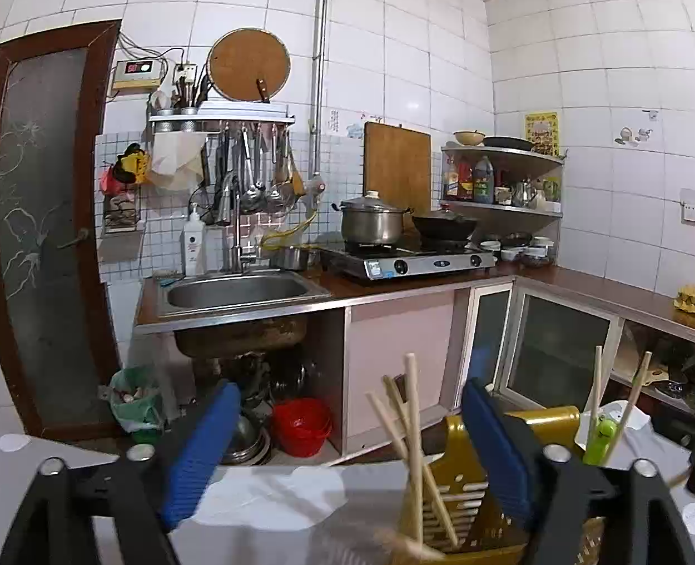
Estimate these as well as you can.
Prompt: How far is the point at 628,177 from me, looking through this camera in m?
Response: Around 1.32 metres

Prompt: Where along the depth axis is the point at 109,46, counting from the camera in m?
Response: Around 0.89 metres

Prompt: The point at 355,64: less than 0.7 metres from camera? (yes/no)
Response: No

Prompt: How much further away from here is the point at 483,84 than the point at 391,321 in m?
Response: Around 0.73 metres

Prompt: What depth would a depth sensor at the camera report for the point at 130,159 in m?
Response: Around 0.94 metres

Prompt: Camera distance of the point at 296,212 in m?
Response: Around 1.46 metres

